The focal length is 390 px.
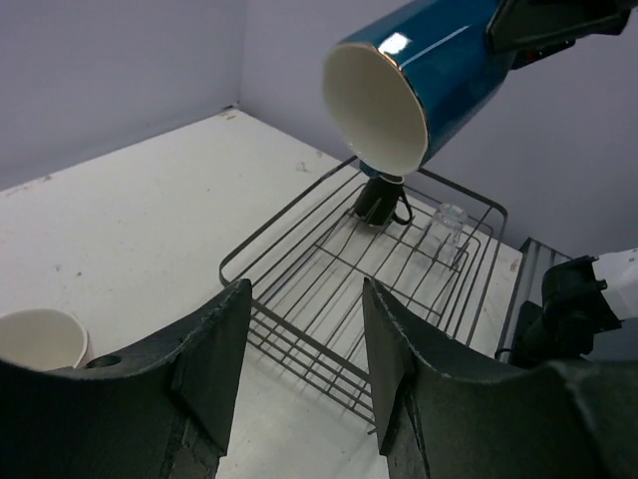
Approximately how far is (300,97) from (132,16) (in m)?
0.362

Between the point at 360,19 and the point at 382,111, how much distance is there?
602 mm

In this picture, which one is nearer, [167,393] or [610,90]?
[167,393]

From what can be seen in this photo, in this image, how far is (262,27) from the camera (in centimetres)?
83.8

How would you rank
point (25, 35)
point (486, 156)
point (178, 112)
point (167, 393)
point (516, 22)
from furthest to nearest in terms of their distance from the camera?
point (178, 112) → point (486, 156) → point (25, 35) → point (516, 22) → point (167, 393)

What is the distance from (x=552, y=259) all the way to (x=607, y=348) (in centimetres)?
17.9

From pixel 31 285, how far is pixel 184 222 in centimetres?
20.7

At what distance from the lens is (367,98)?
236 mm

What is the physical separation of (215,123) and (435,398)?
2.828ft

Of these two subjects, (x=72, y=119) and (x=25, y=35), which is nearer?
(x=25, y=35)

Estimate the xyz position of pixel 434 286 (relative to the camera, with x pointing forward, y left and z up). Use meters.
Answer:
(0.604, -0.169, -0.069)

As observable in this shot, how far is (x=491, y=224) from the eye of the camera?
2.536 ft

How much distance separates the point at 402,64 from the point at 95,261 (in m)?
0.465

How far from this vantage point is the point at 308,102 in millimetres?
869

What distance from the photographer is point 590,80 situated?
1.958ft

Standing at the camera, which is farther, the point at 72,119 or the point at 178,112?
the point at 178,112

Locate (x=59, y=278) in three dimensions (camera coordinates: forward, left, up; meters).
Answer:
(0.464, 0.321, -0.044)

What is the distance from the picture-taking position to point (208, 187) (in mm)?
664

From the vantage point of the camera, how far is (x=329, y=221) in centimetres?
66.8

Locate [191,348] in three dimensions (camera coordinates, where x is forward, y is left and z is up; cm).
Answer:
(8.3, 2.9, -2.3)

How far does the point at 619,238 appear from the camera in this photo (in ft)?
2.231

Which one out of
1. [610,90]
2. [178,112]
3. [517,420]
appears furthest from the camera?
[178,112]

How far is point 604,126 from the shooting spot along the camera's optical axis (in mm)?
615
